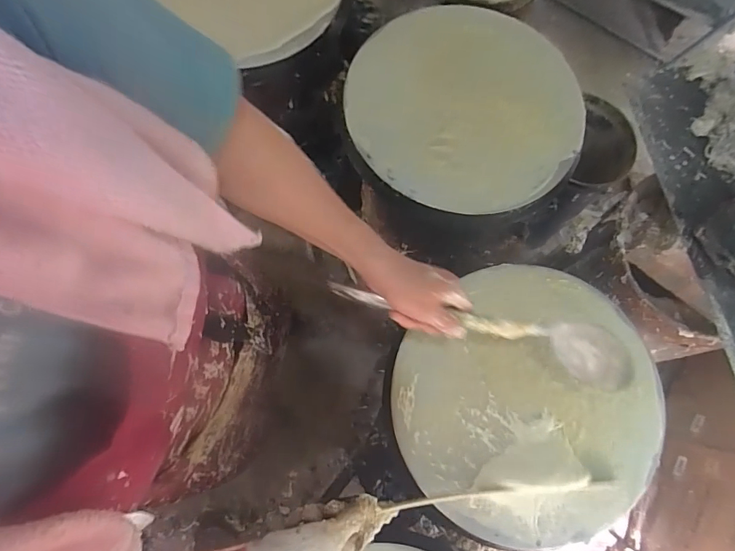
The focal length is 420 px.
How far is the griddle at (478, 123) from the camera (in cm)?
67.9
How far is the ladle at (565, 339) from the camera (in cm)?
46.8
